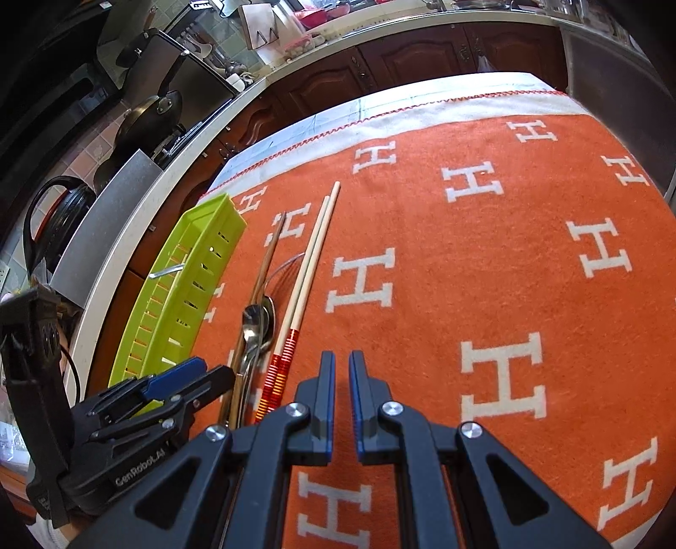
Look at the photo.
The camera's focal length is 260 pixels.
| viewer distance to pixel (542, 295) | 11.2 centimeters |
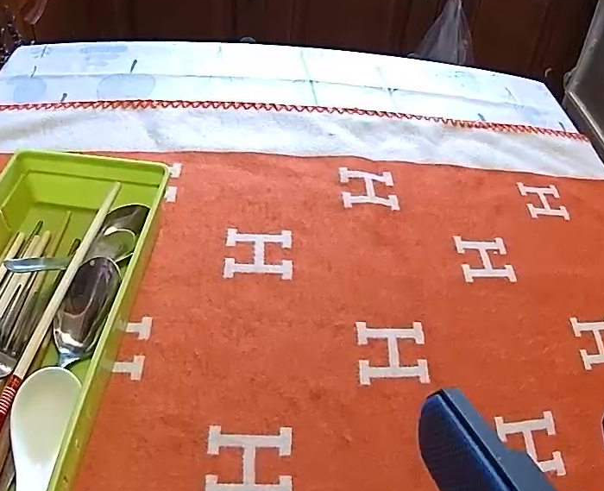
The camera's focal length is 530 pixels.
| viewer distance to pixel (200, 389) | 29.3 centimeters |
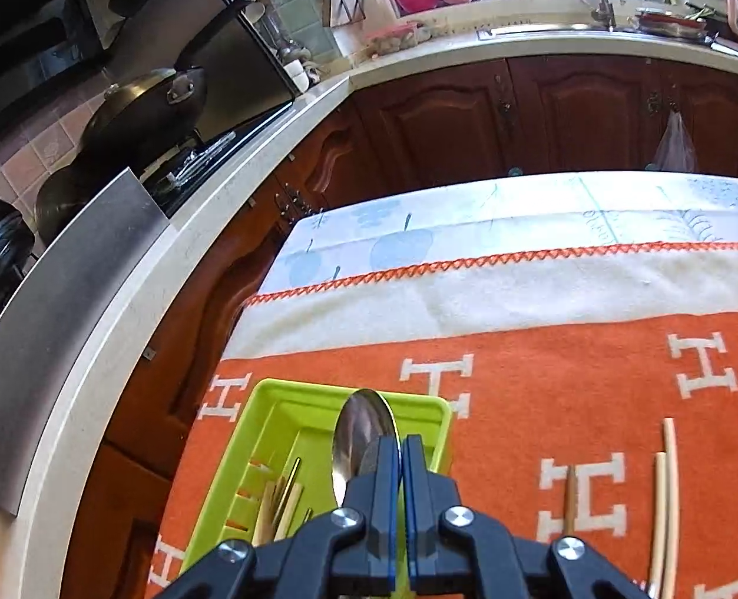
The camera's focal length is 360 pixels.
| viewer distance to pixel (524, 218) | 29.6 centimeters |
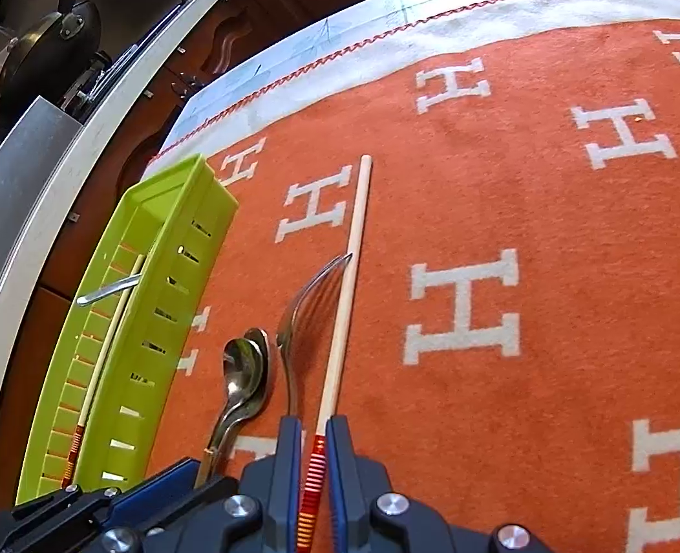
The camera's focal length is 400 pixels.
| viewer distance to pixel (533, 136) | 16.9 centimeters |
